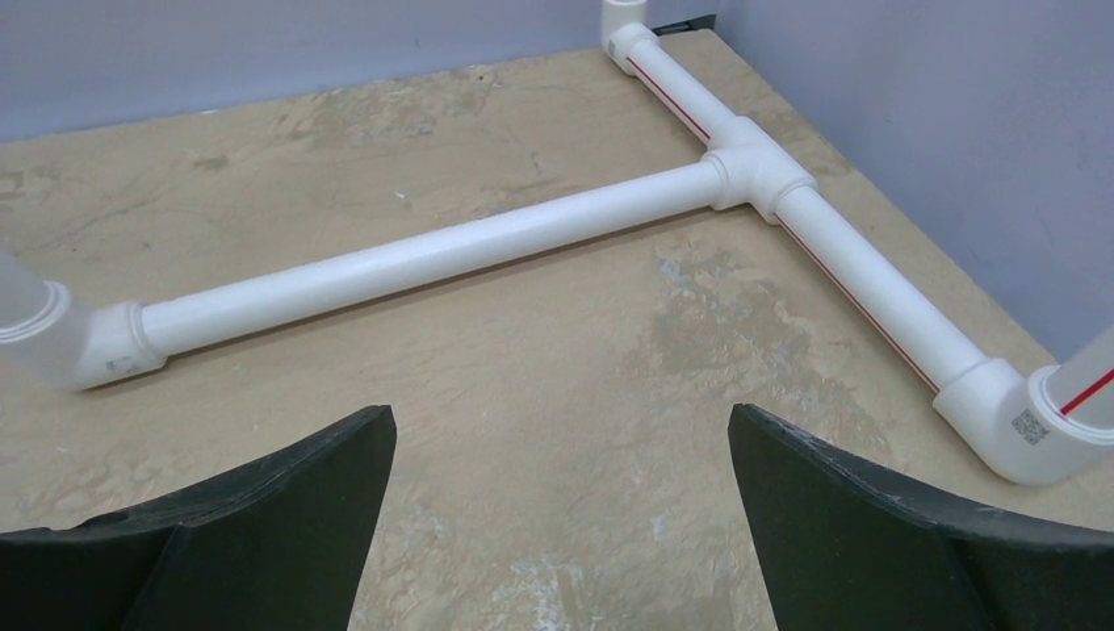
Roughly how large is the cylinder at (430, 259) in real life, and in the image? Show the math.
Actual size: about 29.5 cm
Edges: (146, 333), (719, 184)
Size in pixels = sqrt((719 - 146)^2 + (333 - 184)^2) = 592 px
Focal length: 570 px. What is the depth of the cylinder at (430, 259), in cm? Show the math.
Distance = focal length * actual size / size in pixels = 570 * 29.5 / 592 = 28.4 cm
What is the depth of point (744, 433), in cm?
13.6
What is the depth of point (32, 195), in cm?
35.2
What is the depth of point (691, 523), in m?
0.23
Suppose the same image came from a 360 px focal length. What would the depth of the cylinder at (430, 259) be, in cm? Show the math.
Distance = focal length * actual size / size in pixels = 360 * 29.5 / 592 = 17.9 cm
